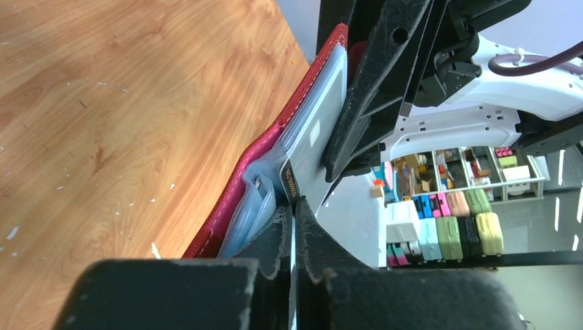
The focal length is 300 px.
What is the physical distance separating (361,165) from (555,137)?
256mm

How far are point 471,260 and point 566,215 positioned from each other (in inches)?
52.29

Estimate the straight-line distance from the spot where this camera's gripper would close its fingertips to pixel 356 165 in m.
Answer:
0.34

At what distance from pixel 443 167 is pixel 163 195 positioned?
4751mm

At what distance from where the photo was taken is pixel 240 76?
439mm

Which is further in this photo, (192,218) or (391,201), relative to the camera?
(391,201)

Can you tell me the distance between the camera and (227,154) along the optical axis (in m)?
0.38

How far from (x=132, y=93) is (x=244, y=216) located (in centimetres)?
24.2

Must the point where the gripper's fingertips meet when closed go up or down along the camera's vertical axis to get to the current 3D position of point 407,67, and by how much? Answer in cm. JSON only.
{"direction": "up", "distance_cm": 7.2}

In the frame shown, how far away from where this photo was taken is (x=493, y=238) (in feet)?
11.99

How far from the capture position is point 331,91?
12.0 centimetres

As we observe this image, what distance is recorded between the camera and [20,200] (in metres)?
0.19

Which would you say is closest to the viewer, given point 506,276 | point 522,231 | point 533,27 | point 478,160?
point 533,27

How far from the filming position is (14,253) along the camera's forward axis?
18.4cm

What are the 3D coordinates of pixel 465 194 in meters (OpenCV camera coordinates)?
(2.319, 0.372, 4.055)

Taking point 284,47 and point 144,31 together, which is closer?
point 144,31

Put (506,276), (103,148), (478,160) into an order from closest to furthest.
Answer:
(103,148)
(506,276)
(478,160)

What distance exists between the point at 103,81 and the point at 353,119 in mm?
231

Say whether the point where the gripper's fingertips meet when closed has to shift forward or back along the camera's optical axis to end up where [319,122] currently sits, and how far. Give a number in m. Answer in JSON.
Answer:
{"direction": "back", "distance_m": 0.030}

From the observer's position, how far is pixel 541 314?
3.33 meters

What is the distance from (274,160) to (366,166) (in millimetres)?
393

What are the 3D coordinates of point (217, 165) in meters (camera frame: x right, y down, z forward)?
(-0.096, -0.003, 0.359)

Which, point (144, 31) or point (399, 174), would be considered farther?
point (399, 174)

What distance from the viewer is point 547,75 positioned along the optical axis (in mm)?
322

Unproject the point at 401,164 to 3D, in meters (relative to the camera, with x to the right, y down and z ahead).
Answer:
(1.538, -0.047, 4.351)

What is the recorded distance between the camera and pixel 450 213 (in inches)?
157.53

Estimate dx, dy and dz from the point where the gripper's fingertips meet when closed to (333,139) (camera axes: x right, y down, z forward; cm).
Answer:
(1.9, -3.1, -0.7)
